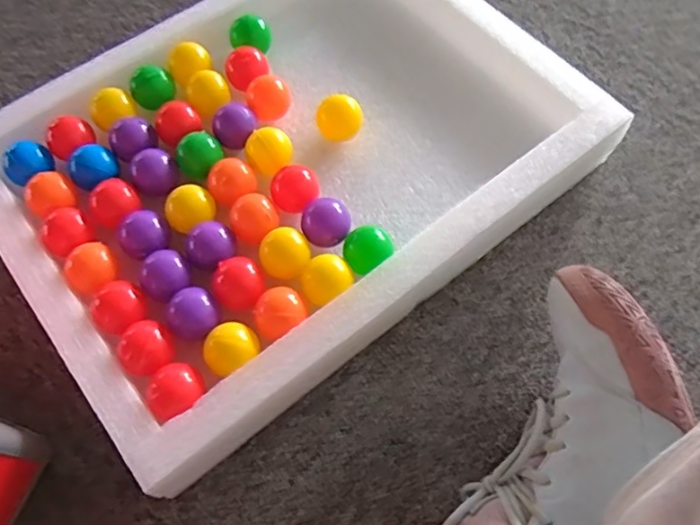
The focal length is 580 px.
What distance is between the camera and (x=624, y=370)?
0.334 m

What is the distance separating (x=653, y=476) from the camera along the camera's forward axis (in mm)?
289

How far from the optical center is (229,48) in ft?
1.665

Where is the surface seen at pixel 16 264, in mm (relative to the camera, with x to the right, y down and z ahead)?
(-233, 2, 406)

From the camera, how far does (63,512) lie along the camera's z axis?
0.398 meters

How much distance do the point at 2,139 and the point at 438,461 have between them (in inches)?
16.31

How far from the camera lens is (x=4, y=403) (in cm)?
42.5

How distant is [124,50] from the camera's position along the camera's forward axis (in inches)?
19.05

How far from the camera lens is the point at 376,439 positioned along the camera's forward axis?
415mm

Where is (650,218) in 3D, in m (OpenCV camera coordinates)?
(0.250, -0.037, 0.484)

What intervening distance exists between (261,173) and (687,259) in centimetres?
34.6

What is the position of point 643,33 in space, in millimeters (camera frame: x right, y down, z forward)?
(288, -224, 568)

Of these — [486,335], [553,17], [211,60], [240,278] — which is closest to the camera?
[240,278]

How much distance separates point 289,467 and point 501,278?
218mm

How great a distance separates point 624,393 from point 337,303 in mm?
181

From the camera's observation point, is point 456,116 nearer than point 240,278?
No

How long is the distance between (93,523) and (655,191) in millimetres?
508

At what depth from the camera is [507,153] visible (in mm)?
467

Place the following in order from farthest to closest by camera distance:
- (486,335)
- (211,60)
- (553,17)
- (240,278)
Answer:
1. (553,17)
2. (211,60)
3. (486,335)
4. (240,278)

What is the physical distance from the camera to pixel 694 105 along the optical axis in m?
0.532

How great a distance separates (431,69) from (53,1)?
1.341ft

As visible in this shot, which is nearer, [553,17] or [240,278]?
[240,278]

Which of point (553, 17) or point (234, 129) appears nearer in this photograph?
point (234, 129)
